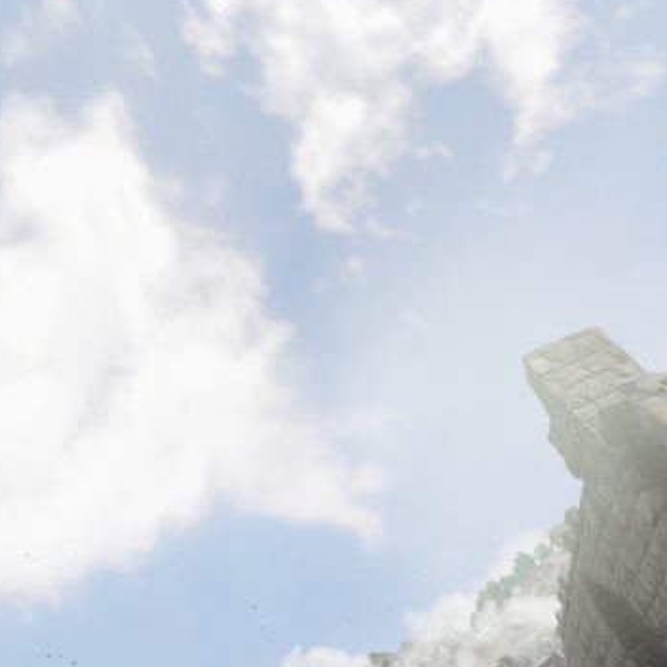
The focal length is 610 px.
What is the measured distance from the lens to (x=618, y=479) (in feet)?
26.8

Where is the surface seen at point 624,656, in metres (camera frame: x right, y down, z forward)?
(5.97, 6.73, 11.91)

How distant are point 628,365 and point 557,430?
138 cm

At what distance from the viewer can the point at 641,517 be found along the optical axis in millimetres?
7992

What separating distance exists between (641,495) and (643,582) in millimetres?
2970

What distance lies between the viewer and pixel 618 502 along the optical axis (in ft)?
27.7

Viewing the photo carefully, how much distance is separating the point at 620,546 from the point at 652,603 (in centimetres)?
103

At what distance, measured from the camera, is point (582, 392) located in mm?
8879

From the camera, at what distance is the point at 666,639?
31.8ft

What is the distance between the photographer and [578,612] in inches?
522

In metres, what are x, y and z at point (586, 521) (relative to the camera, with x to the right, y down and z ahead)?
(4.50, 3.45, 10.60)

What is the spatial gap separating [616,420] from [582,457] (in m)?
0.99

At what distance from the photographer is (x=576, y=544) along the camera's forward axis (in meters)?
11.4

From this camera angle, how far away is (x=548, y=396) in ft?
30.2

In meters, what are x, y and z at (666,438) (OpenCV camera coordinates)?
(3.93, 1.31, 7.17)

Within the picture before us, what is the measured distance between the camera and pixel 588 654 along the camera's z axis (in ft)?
45.7
